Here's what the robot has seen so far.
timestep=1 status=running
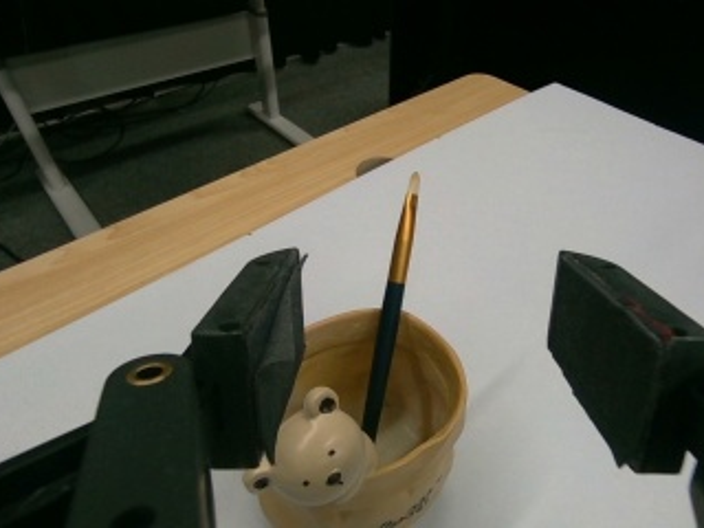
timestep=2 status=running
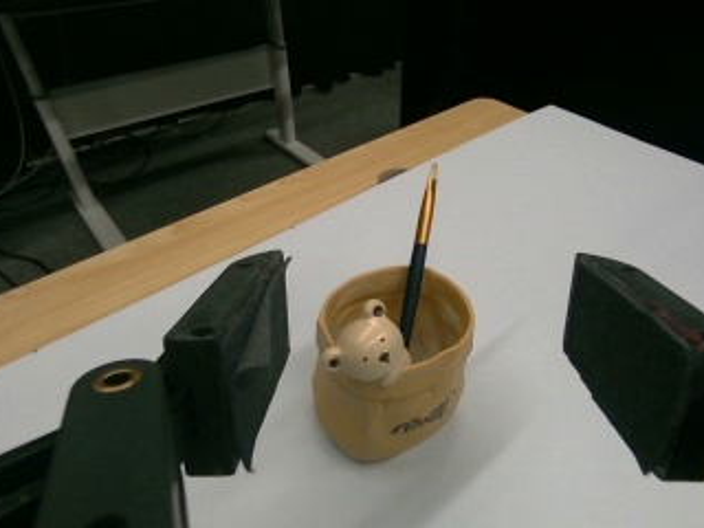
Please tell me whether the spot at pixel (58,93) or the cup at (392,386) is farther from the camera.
the spot at pixel (58,93)

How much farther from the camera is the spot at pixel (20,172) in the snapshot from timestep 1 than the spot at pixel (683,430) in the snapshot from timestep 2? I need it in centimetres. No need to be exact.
154 cm

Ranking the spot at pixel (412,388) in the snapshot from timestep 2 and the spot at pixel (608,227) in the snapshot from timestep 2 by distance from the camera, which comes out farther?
the spot at pixel (608,227) in the snapshot from timestep 2

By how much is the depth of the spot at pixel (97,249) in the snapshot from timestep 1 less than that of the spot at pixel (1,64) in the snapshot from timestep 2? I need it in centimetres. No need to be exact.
115 cm

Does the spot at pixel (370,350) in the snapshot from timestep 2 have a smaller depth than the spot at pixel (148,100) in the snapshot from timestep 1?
yes

